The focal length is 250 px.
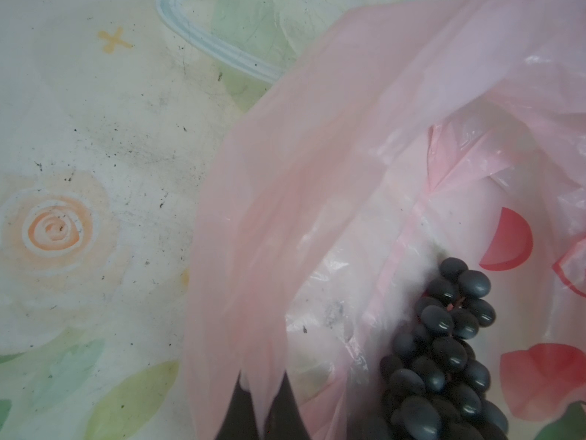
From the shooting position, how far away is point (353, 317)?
0.612ft

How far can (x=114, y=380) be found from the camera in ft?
0.430

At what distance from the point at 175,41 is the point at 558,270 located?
0.338 meters

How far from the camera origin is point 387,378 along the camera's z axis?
0.176 meters

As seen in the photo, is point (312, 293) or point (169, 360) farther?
point (312, 293)

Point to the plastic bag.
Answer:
[301, 181]

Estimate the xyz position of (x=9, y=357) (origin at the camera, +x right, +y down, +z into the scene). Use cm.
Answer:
(-14.8, 6.7, 11.6)

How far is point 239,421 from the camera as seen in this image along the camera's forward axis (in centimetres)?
6.2

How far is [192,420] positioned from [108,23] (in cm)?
25.9

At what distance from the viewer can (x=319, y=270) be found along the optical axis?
18.4cm

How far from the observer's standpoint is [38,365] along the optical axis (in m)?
0.120

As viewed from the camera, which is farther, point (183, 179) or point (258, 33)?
point (258, 33)

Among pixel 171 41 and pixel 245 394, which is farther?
pixel 171 41

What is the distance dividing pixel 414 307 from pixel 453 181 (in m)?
0.102

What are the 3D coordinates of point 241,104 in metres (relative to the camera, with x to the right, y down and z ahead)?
(-0.042, -0.086, 0.193)

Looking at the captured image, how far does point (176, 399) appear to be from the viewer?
14.0cm

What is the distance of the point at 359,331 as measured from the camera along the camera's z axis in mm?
186
